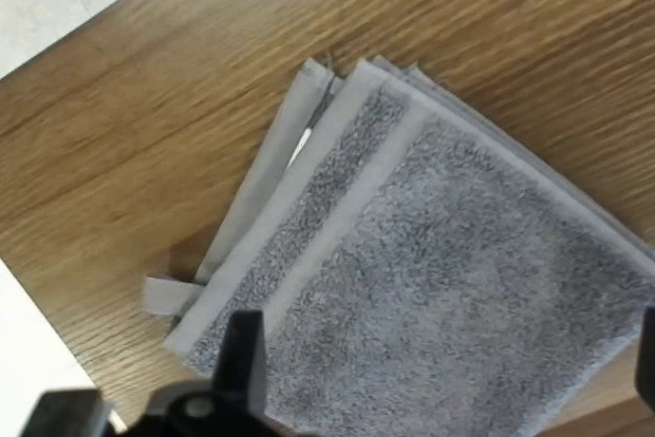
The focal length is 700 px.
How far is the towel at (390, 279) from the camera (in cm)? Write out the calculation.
True span ~ 16.2 cm
Edges: (280, 176), (545, 425)
Span in the image = sqrt((545 - 280)**2 + (425 - 176)**2) = 364 px
Depth = focal length * true span / span in the image = 700 * 16.2 / 364 = 31.2 cm
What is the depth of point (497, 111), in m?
0.30
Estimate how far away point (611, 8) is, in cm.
28.5
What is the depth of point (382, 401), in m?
0.33
